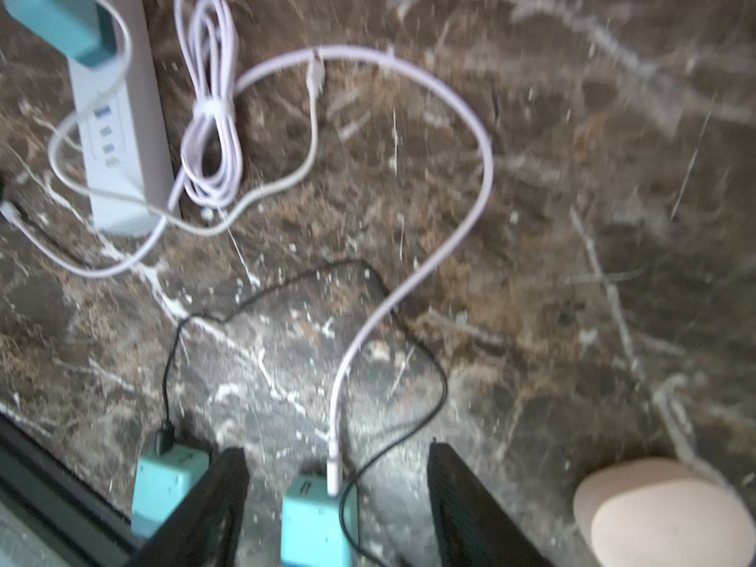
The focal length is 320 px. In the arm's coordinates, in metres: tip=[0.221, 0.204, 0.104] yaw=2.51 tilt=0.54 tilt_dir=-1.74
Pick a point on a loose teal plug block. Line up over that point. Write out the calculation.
Loose teal plug block: at (315, 522)
Where the gripper would land: (381, 375)
Offset right in the picture: about -0.032 m
Offset up in the picture: about -0.071 m
Picture right, in the arm's axes = (cos(yaw), sin(yaw)) = (cos(2.51), sin(2.51)) = (-0.807, 0.590)
Picture up, in the arm's axes = (-sin(yaw), cos(yaw)) = (-0.590, -0.807)
Move = offset right * picture right + offset up * picture up = -0.032 * (-0.807, 0.590) + (-0.071) * (-0.590, -0.807) = (0.068, 0.038) m
Target = tip + move = (0.221, 0.204) + (0.068, 0.038) = (0.289, 0.242) m
Length of the move = sqrt(0.068^2 + 0.038^2) = 0.078 m
Lined up before the move (within 0.02 m)? 0.078 >= 0.02, so no
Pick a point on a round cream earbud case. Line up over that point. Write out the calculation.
Round cream earbud case: at (664, 511)
Where the gripper would land: (381, 375)
Offset right in the picture: about 0.124 m
Offset up in the picture: about -0.039 m
Picture right, in the arm's axes = (cos(yaw), sin(yaw)) = (cos(2.51), sin(2.51)) = (-0.807, 0.590)
Picture up, in the arm's axes = (-sin(yaw), cos(yaw)) = (-0.590, -0.807)
Move = offset right * picture right + offset up * picture up = 0.124 * (-0.807, 0.590) + (-0.039) * (-0.590, -0.807) = (-0.077, 0.105) m
Target = tip + move = (0.221, 0.204) + (-0.077, 0.105) = (0.144, 0.309) m
Length of the move = sqrt((-0.077)^2 + 0.105^2) = 0.130 m
Lined up before the move (within 0.02 m)? 0.130 >= 0.02, so no
